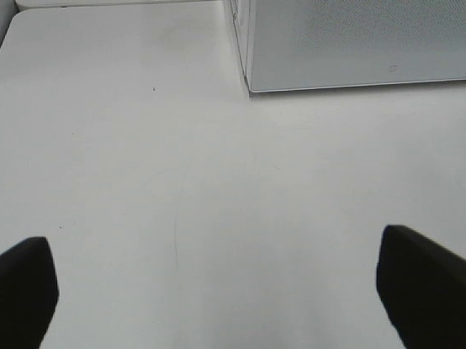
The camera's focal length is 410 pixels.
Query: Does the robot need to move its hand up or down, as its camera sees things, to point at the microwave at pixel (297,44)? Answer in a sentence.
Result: Seen from the hand camera, aiming at the microwave at pixel (297,44) calls for a shift up.
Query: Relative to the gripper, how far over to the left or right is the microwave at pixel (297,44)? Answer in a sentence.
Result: The lateral move that lines the hand up with the microwave at pixel (297,44) is 96 millimeters to the right.
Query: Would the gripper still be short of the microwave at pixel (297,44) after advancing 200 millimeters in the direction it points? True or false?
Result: true
